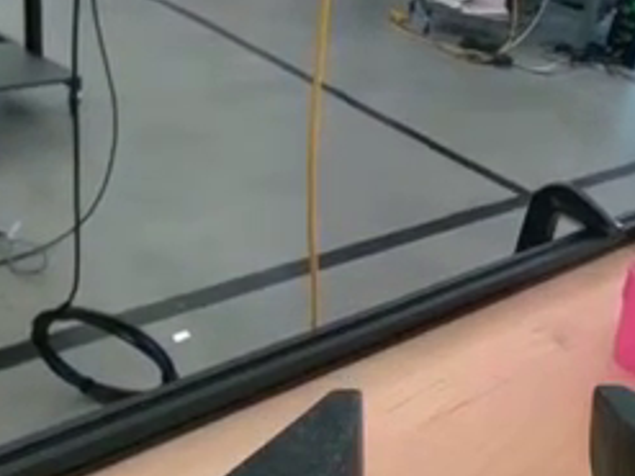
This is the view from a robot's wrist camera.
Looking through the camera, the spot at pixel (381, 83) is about 368.7 centimeters away.
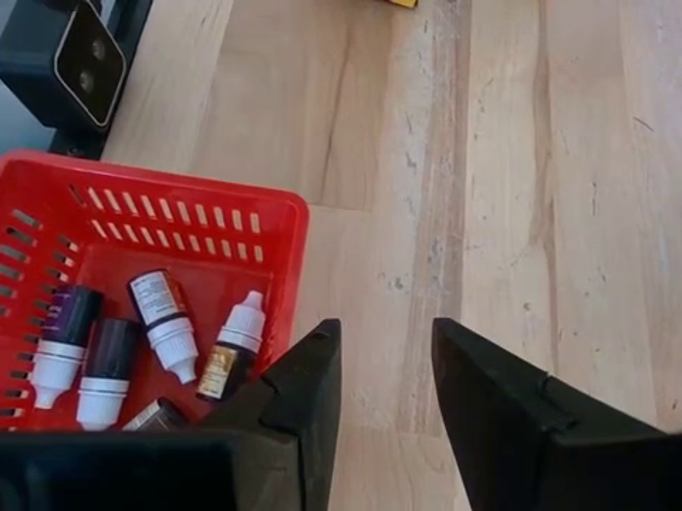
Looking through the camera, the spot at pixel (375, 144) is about 24.1 centimeters away.
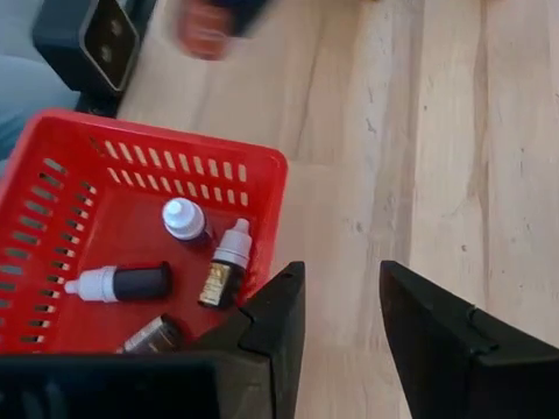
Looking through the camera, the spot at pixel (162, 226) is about 21.1 centimeters away.
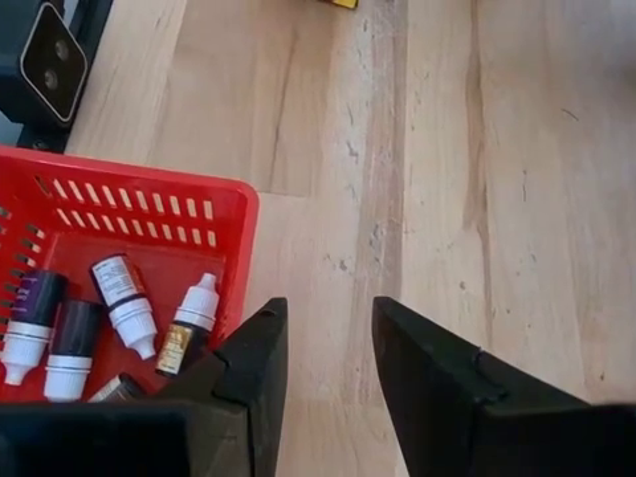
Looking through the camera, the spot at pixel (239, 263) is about 15.5 centimeters away.
